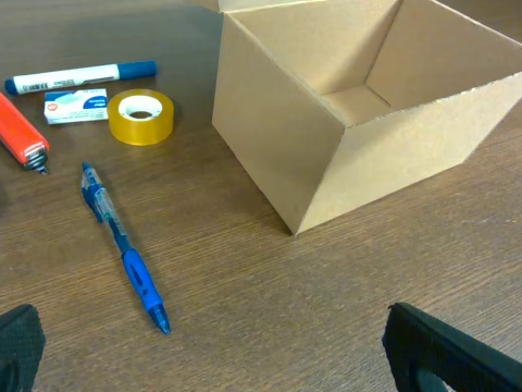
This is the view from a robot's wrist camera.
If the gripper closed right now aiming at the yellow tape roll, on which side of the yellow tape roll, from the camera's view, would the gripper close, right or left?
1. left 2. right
2. right
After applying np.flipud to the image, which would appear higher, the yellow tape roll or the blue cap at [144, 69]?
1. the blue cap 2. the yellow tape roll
2. the yellow tape roll
